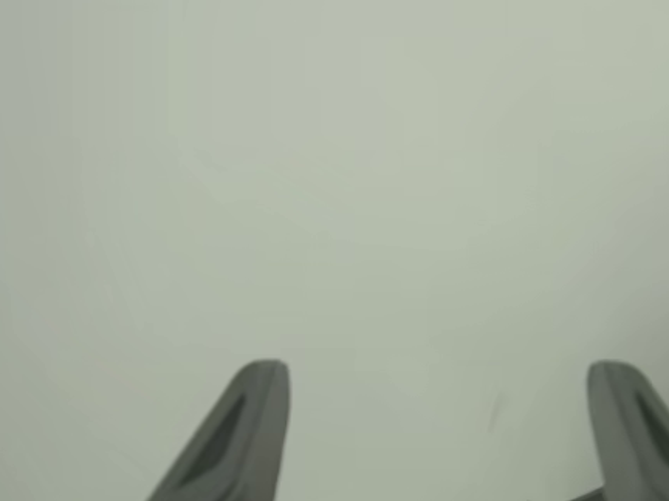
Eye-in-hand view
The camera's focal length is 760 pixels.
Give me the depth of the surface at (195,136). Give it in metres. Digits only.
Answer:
0.635
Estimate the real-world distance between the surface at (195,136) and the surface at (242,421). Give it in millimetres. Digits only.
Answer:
563
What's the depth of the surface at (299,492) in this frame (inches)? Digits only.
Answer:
28.5
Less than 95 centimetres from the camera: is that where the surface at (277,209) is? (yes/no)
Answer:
Yes.
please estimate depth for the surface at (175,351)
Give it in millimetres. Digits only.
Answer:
668
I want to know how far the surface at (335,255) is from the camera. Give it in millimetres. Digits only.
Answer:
684
